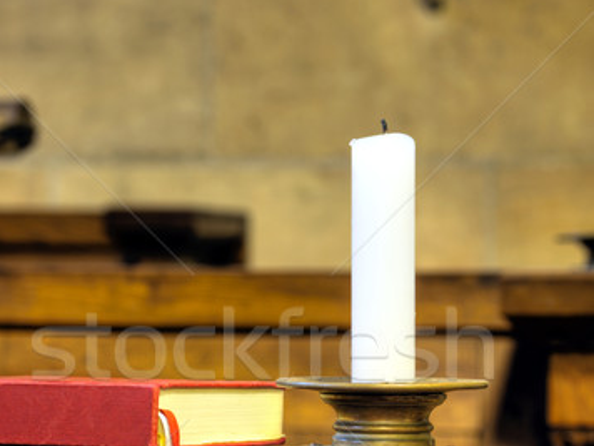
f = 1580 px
> Estimate the physical length of the white candle at x=382, y=259 from the picture.
a: 153 millimetres
b: 76 millimetres
a
> Measured side to side, is the white candle at x=382, y=259 larger than 20 millimetres?
a: Yes
b: No
a
> Need depth of the white candle at x=382, y=259 from the camera.
a: 980 millimetres
b: 1423 millimetres
a
